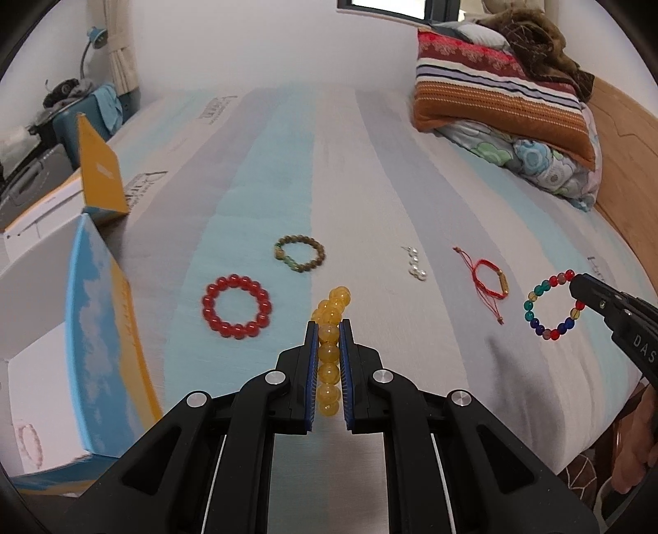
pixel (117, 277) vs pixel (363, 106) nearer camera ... Pixel (117, 277).
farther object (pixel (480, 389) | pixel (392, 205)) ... Pixel (392, 205).
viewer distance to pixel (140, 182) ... 42.2 cm.
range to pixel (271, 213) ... 35.5 cm.
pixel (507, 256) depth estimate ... 33.3 cm.
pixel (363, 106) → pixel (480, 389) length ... 92.0 cm.
